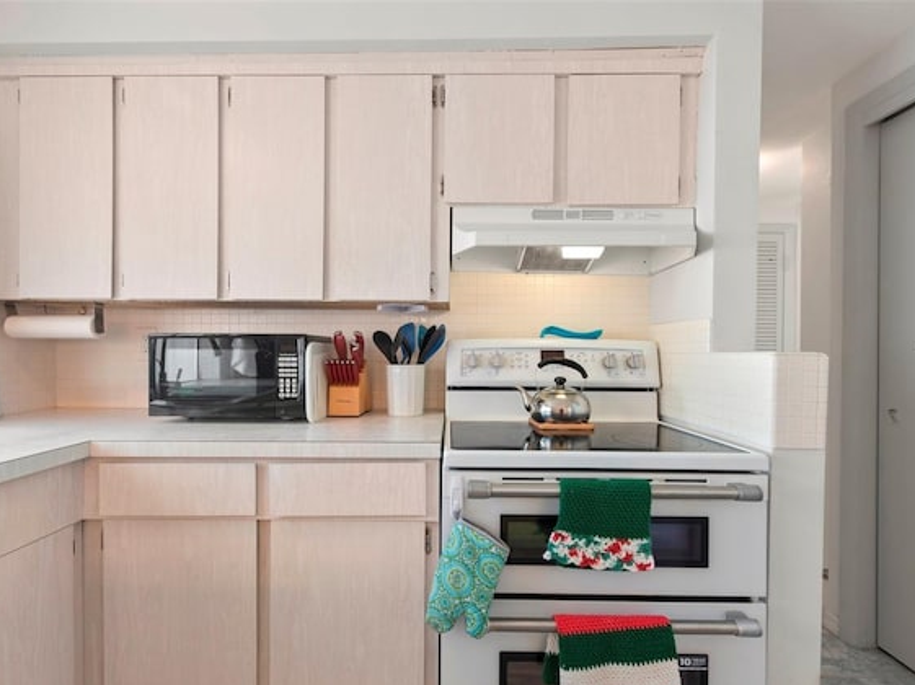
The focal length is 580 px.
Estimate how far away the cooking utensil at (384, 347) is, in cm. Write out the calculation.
Opposite edges: (374, 331), (397, 362)
Physical size ≈ 14.6 cm
Size in pixels = √((397 - 374)² + (362 - 331)²) = 39 px
Depth = focal length × physical size / size in pixels = 580 × 14.6 / 39 = 217.1 cm
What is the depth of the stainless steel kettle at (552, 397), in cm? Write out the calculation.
Opposite edges: (521, 398), (588, 398)
Physical size ≈ 20.6 cm
Size in pixels = 588 - 521 = 67 px
Depth = focal length × physical size / size in pixels = 580 × 20.6 / 67 = 178.3 cm
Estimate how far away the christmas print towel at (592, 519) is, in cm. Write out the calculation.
Opposite edges: (543, 553), (653, 553)
Physical size ≈ 26.6 cm
Size in pixels = 653 - 543 = 110 px
Depth = focal length × physical size / size in pixels = 580 × 26.6 / 110 = 140.3 cm
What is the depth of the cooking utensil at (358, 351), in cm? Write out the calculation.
Opposite edges: (357, 330), (358, 371)
Physical size ≈ 15.0 cm
Size in pixels = √((358 - 357)² + (371 - 330)²) = 41 px
Depth = focal length × physical size / size in pixels = 580 × 15.0 / 41 = 212.2 cm
